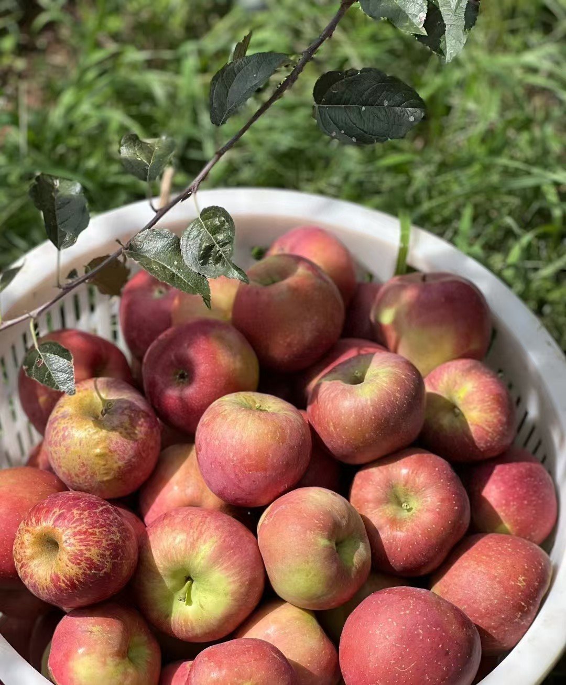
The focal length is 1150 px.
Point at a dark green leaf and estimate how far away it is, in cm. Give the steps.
Location: (365, 105)
Edge pixels: (314, 100), (424, 112)
Size in pixels = √((424 - 314)² + (112 - 100)²) = 111 px
Physical size ≈ 5.9 cm
Depth = focal length × physical size / size in pixels = 1150 × 5.9 / 111 = 61.1 cm
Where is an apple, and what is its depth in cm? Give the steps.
Location: (198, 574)
Edge pixels: (193, 641), (203, 510)
Size in pixels = √((203 - 193)² + (641 - 510)²) = 131 px
Physical size ≈ 7.4 cm
Depth = focal length × physical size / size in pixels = 1150 × 7.4 / 131 = 65.0 cm
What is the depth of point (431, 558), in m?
0.668
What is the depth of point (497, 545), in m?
0.678
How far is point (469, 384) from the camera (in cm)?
72.6
